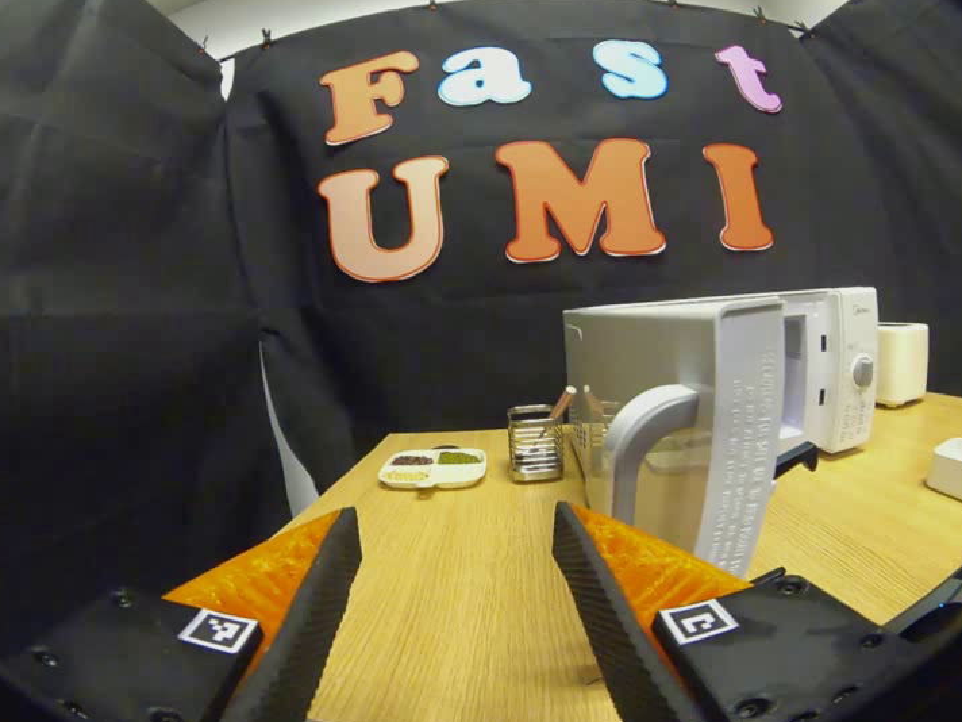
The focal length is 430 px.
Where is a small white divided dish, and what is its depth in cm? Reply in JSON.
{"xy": [403, 476], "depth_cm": 58.3}
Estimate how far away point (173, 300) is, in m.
0.735
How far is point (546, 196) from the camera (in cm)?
89.8
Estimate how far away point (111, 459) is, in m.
0.515
